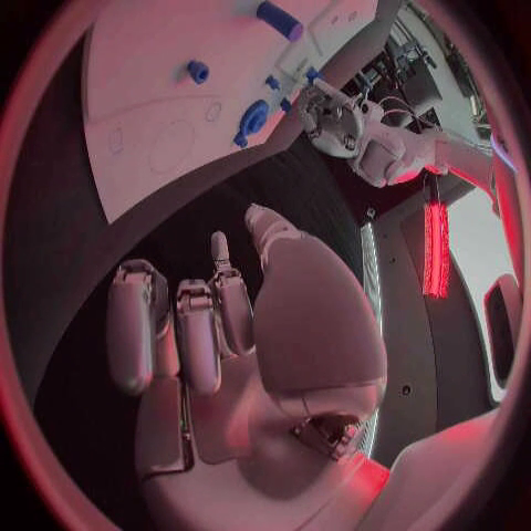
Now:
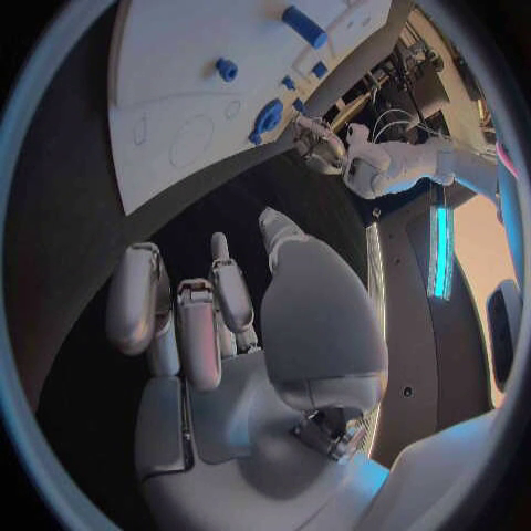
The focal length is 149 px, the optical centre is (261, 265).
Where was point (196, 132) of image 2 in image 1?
[175, 137]
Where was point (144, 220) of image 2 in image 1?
[129, 228]
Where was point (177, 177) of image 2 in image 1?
[160, 183]
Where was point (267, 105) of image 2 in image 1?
[251, 106]
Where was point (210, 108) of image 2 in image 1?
[189, 113]
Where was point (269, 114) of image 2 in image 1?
[254, 116]
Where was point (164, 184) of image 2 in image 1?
[146, 191]
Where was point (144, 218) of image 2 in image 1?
[129, 225]
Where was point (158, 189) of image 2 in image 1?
[141, 196]
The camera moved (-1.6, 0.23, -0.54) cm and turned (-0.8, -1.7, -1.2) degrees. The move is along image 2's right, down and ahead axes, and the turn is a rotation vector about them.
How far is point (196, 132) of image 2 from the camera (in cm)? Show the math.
Match in image 1: (175, 137)
Lens distortion: too large to triangulate
Estimated depth ~ 13.5 cm
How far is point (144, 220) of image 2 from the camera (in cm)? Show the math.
Match in image 1: (129, 228)
Lens distortion: too large to triangulate
Estimated depth ~ 18.0 cm
